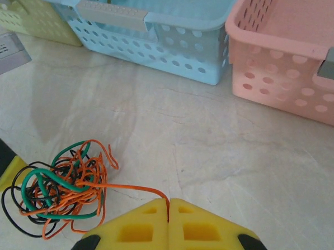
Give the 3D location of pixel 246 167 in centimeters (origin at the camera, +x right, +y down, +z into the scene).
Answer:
(6.7, 3.6, 18.6)

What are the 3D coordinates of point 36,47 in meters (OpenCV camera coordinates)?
(-0.201, -0.120, 0.336)

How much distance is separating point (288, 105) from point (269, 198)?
80 mm

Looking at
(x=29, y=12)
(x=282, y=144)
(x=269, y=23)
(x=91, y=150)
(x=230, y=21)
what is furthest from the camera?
(x=29, y=12)

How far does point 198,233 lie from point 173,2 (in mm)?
319

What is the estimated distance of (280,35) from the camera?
0.24 meters

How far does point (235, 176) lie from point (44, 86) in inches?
10.27

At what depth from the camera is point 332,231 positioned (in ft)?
0.50

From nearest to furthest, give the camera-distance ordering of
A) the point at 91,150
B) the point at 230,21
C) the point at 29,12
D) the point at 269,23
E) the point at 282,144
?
the point at 230,21 → the point at 282,144 → the point at 91,150 → the point at 269,23 → the point at 29,12

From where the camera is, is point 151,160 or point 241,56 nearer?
point 241,56

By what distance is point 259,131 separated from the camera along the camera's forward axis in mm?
199

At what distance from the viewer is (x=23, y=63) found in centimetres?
17.1

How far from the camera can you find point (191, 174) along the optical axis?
0.631 ft

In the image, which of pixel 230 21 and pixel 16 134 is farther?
pixel 16 134

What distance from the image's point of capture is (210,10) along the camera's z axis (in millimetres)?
288

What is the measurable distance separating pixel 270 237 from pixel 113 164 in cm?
14.4

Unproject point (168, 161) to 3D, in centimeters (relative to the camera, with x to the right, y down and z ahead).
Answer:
(0.2, 3.4, 20.3)

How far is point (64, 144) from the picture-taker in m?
0.24

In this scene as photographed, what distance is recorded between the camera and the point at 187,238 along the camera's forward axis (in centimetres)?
7.1

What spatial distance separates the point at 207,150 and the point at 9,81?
0.30 metres

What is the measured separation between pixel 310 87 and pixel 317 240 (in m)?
0.11

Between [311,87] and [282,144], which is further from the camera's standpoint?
[282,144]

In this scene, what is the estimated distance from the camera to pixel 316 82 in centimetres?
14.8
